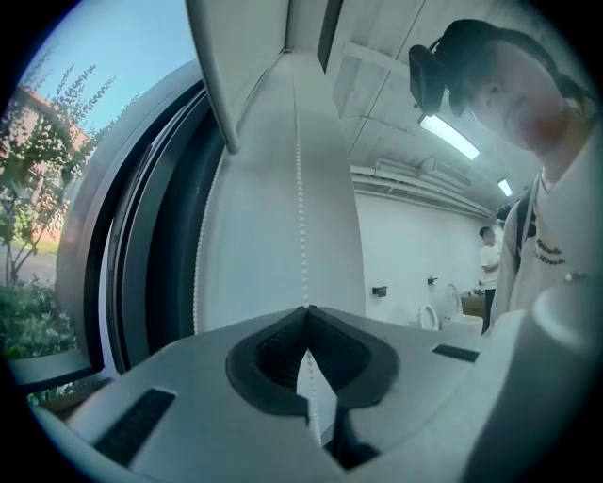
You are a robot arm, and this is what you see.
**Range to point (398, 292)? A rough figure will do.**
1.6 m

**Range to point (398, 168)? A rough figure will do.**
1.6 m

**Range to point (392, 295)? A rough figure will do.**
1.6 m

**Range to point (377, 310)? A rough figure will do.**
1.6 m

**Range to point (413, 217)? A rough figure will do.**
2.0 m

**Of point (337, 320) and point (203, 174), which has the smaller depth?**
Point (337, 320)

